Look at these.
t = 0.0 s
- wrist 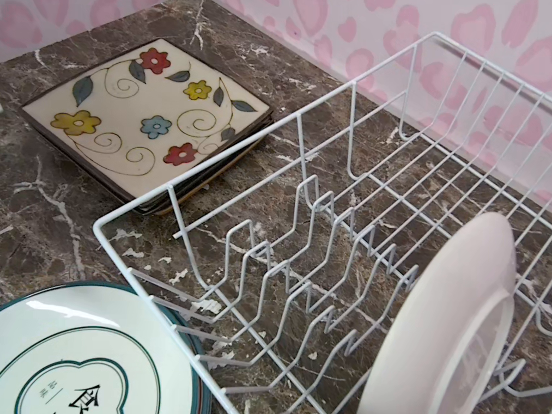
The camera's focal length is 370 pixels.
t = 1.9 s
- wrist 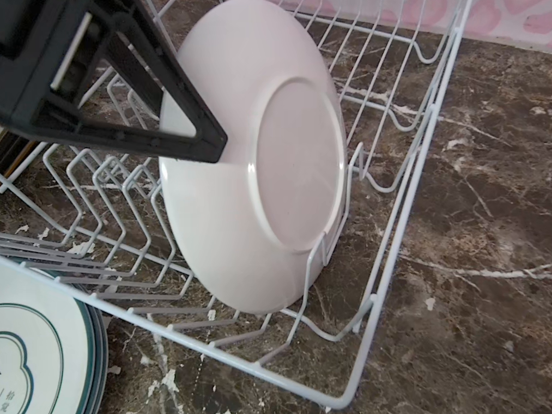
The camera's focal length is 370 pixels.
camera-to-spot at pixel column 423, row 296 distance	30.0 centimeters
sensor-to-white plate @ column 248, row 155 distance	21.5 centimeters
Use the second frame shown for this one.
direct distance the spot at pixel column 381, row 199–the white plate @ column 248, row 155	18.6 centimeters
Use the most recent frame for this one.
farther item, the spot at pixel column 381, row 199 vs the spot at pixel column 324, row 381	The spot at pixel column 381, row 199
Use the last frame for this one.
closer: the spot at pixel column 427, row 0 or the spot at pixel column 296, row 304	The spot at pixel column 296, row 304
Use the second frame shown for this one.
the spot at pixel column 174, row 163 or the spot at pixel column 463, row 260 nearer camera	The spot at pixel column 174, row 163
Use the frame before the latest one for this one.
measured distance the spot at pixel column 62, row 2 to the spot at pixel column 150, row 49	23.3 centimeters
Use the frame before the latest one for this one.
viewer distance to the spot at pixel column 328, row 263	39.3 centimeters
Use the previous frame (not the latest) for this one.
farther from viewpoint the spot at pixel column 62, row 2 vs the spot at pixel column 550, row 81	The spot at pixel column 62, row 2
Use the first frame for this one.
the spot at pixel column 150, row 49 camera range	55.4 centimeters
